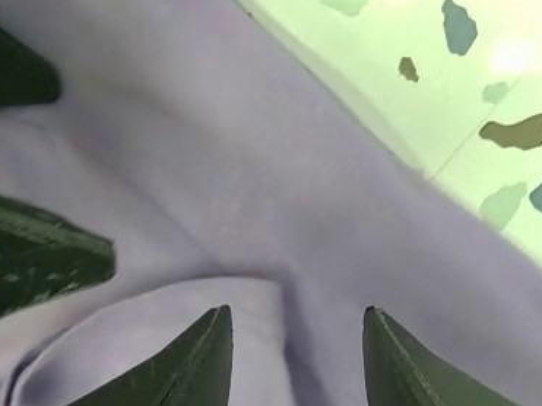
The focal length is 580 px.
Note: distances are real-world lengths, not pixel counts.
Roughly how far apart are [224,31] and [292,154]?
44mm

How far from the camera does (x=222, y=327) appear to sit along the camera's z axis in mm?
129

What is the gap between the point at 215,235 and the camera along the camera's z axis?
203 millimetres

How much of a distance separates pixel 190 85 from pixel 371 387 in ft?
0.387

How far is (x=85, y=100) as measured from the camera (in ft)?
0.703

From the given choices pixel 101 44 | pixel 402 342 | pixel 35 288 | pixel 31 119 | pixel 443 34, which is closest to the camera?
pixel 402 342

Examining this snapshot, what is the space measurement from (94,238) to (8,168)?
101 mm

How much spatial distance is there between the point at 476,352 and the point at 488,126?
0.071 meters

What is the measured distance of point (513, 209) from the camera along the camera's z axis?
16.9 centimetres

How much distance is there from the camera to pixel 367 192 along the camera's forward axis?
0.183m

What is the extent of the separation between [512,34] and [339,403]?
129mm

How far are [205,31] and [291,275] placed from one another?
0.084 metres

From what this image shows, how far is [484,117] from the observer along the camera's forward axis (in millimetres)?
168

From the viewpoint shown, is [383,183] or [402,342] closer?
[402,342]

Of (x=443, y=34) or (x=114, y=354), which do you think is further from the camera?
(x=114, y=354)

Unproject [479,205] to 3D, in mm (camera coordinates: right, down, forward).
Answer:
(64, 1, 172)

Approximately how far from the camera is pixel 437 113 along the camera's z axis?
173 mm

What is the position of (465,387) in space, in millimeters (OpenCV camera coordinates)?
(31, 29, 87)

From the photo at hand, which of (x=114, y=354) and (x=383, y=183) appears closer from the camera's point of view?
(x=383, y=183)

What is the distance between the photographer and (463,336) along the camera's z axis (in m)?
0.178

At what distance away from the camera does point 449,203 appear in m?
0.175

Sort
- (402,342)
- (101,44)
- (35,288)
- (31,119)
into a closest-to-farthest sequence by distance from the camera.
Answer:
(402,342), (35,288), (101,44), (31,119)

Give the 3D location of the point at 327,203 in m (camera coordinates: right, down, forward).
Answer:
(0.019, 0.000, 0.188)
